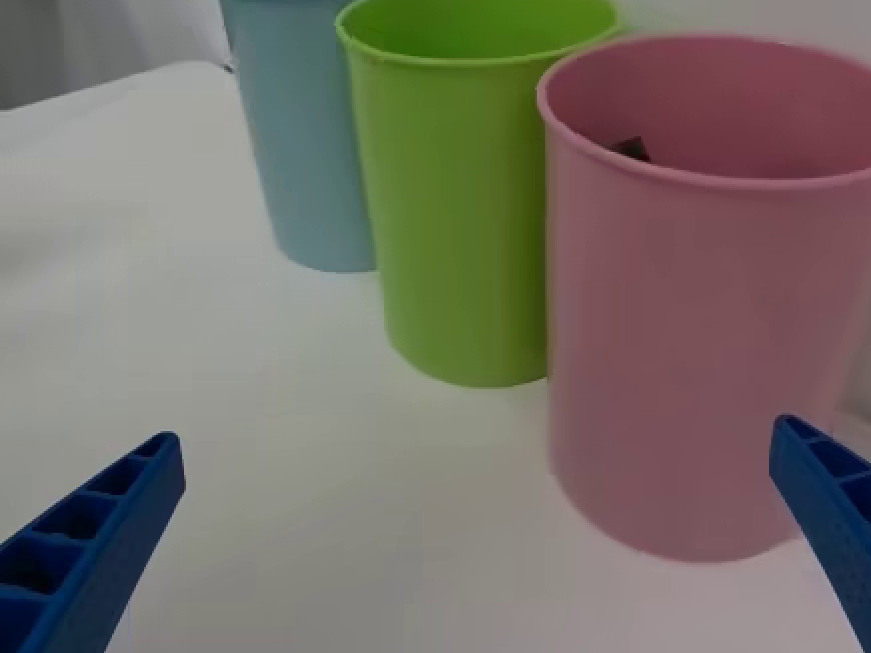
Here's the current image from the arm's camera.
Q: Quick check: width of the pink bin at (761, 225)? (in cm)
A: ~14.3 cm
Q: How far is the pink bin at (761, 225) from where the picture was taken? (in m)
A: ~0.283 m
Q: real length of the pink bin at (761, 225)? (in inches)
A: ~10.3 in
